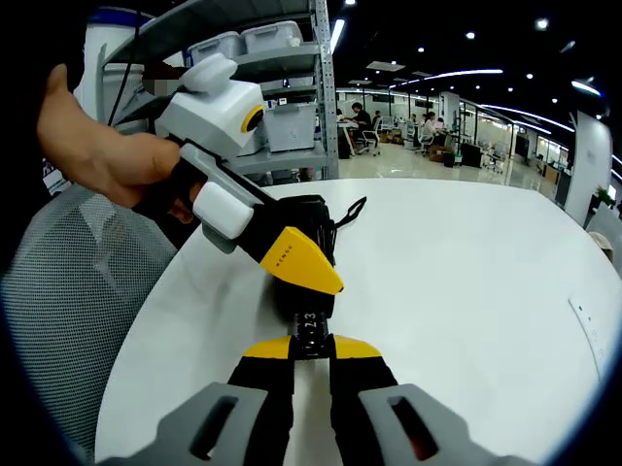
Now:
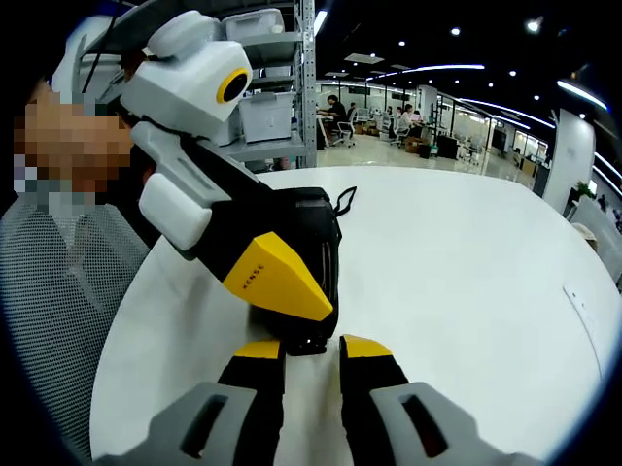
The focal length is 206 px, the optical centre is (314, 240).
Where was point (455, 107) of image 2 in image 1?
[478, 113]
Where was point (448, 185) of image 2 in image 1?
[461, 196]
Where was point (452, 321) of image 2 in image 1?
[441, 328]
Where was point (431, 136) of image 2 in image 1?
[455, 144]
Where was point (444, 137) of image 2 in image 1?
[468, 145]
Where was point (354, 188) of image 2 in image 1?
[364, 199]
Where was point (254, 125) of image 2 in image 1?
[278, 135]
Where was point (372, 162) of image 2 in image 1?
[397, 171]
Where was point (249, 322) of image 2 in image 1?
[258, 315]
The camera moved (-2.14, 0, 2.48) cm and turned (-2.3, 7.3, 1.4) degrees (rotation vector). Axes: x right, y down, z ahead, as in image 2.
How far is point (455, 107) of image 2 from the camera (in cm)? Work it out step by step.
Match in image 1: (478, 113)
Lens distortion: too large to triangulate
Depth by eye ≈ 402.3 cm
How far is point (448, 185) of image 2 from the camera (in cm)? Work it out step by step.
Match in image 1: (461, 196)
Lens distortion: too large to triangulate
Depth by eye ≈ 37.7 cm
